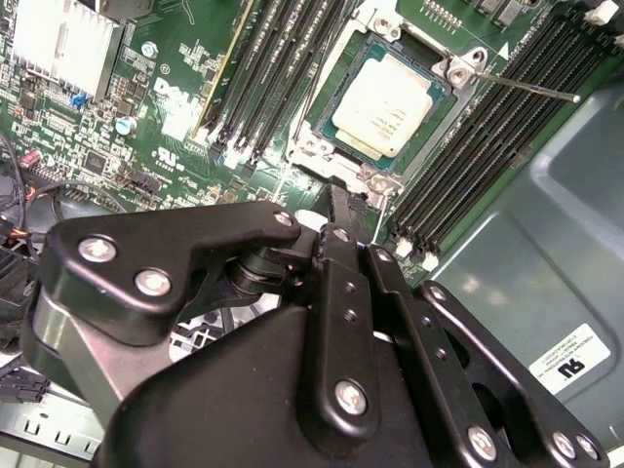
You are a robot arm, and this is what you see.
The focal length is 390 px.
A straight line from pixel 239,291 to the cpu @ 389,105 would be 13.9 cm long.
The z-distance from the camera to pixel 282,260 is 11.3 cm.
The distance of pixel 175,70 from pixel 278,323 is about 17.7 cm.
